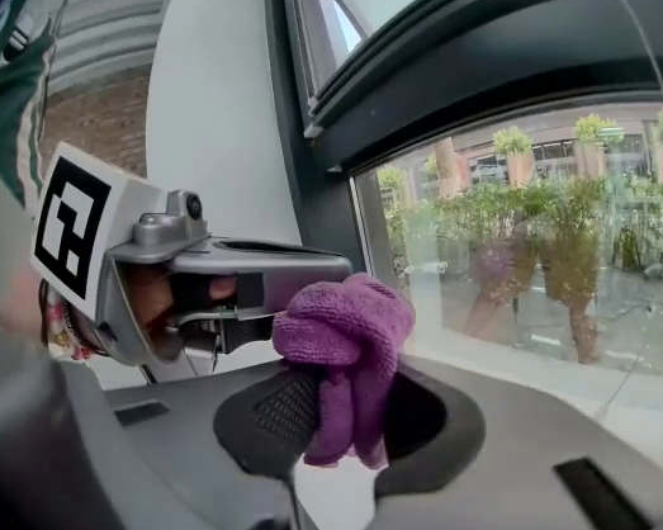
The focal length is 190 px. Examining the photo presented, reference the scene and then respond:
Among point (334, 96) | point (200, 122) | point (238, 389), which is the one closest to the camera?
point (238, 389)

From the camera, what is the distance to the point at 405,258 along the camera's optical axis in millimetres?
338

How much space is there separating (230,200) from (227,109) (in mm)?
193

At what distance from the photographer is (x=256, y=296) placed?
9.7 centimetres

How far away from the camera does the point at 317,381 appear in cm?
9.0

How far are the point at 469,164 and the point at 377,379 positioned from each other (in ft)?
0.839

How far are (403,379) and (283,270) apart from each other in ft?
0.259

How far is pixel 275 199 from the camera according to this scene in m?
0.372

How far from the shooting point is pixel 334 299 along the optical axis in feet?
0.266

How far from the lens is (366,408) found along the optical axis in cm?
8.0

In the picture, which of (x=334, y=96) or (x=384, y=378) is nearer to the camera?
(x=384, y=378)

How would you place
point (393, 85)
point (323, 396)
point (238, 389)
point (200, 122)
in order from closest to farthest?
point (238, 389) → point (323, 396) → point (393, 85) → point (200, 122)

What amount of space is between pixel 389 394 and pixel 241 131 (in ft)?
1.512

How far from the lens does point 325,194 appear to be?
1.200ft

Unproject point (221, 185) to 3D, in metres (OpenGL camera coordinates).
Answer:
(-0.215, 0.148, -0.331)

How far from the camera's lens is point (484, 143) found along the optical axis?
15.8 centimetres

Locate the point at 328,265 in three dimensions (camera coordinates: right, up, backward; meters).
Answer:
(-0.002, 0.000, -0.121)

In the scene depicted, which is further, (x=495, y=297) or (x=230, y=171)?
(x=230, y=171)

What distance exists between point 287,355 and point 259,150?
396 millimetres

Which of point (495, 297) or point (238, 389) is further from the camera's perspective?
point (495, 297)

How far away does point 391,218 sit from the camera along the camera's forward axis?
329 mm

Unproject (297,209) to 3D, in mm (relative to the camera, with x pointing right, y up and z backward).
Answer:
(-68, 106, -363)

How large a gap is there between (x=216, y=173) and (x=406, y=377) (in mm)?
421
